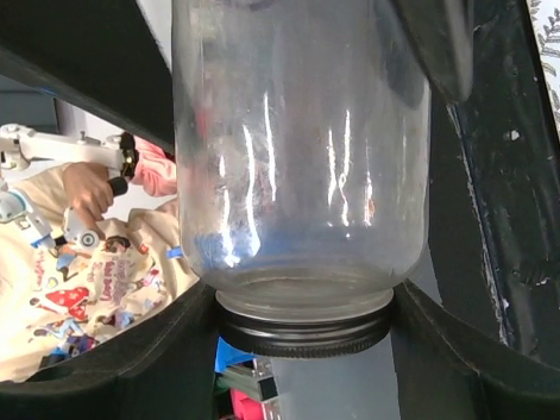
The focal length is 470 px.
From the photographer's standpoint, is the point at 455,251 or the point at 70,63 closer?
the point at 70,63

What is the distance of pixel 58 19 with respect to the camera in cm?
13.0

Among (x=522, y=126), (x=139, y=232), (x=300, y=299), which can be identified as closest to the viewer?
(x=300, y=299)

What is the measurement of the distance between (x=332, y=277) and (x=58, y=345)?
0.990 metres

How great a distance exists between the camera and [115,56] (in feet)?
0.473

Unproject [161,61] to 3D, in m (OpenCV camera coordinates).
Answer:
(-0.039, -0.049, 0.159)

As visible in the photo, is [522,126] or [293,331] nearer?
[293,331]

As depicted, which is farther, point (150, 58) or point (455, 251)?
point (455, 251)

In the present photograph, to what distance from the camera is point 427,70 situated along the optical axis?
0.340 feet

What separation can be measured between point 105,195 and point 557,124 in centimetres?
78.9

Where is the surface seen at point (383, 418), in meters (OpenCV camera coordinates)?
(0.103, 0.207, 0.450)

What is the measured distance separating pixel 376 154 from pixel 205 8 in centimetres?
5.0

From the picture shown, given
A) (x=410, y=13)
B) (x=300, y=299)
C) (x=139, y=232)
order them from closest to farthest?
(x=410, y=13), (x=300, y=299), (x=139, y=232)

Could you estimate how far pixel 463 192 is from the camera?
1.071ft

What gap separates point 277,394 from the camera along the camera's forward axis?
0.690m

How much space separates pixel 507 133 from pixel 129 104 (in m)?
0.241

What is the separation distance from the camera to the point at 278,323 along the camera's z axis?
115 mm

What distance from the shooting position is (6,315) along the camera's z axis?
0.949 metres

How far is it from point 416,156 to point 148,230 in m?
0.949

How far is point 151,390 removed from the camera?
0.080 metres

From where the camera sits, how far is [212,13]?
0.105 m

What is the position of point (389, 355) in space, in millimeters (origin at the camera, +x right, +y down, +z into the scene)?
(103, 137, 430)

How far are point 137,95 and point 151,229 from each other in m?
0.902
